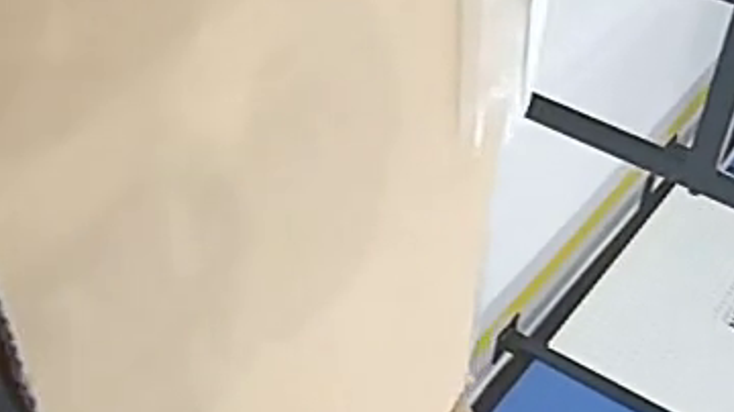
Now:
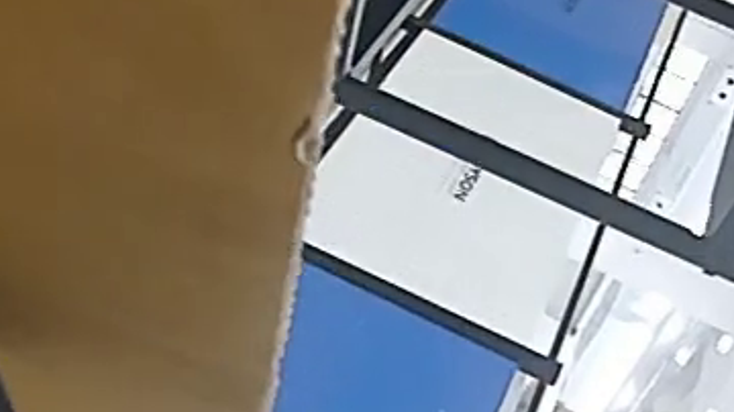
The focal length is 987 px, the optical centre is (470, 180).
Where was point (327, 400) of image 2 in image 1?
out of view
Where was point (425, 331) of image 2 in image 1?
out of view
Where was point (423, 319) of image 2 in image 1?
out of view
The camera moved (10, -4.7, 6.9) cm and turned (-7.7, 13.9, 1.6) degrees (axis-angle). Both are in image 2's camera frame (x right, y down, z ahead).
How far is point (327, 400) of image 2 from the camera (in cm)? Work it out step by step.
Match in image 1: out of view, so can't triangulate
Depth ≈ 265.2 cm
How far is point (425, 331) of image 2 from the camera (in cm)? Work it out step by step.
Match in image 1: out of view, so can't triangulate
Depth ≈ 290.0 cm
